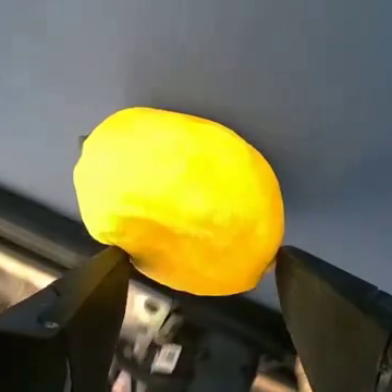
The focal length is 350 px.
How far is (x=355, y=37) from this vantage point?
0.08 metres

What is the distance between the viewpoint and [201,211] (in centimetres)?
9.4

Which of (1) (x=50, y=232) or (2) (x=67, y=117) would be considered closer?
(2) (x=67, y=117)

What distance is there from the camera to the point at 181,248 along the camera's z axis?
99 mm

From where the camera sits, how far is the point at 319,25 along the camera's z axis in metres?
0.08

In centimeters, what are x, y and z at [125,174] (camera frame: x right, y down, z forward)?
(-2.0, -0.6, 9.8)

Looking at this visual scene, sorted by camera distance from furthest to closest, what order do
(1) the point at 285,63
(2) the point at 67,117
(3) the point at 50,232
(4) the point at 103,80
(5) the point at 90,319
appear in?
(3) the point at 50,232 > (2) the point at 67,117 > (4) the point at 103,80 > (1) the point at 285,63 > (5) the point at 90,319

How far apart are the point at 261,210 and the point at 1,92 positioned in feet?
0.38

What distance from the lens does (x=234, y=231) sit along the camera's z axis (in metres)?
0.10

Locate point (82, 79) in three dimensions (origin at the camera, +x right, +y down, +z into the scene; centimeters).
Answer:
(-3.9, -4.0, 11.7)

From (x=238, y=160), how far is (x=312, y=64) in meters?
0.03

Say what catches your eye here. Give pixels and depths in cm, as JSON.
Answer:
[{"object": "yellow lemon", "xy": [180, 201], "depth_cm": 9.4}]

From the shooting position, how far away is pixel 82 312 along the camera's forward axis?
0.06 meters

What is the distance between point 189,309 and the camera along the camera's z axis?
7.67 inches

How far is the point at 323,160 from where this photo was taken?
111 millimetres

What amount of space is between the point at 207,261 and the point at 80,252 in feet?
0.42

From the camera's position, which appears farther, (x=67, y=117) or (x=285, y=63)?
(x=67, y=117)

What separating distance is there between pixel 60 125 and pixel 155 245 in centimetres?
7.4
